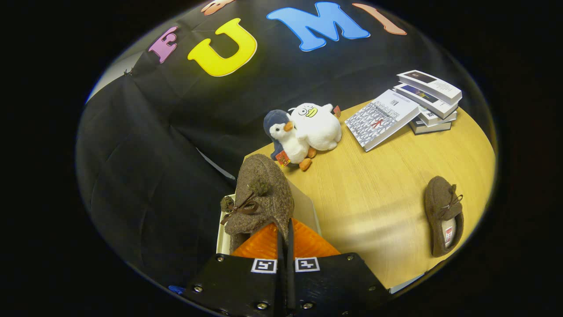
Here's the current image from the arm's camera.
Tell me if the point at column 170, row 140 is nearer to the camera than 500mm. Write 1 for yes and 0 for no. 0
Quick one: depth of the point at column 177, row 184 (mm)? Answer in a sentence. From where the picture was taken, the point at column 177, row 184 is about 647mm away.
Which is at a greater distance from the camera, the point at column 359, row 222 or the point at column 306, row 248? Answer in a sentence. Given the point at column 359, row 222 and the point at column 306, row 248, the farther one from the lens is the point at column 359, row 222.
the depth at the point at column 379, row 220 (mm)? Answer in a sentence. From where the picture was taken, the point at column 379, row 220 is about 273mm away.
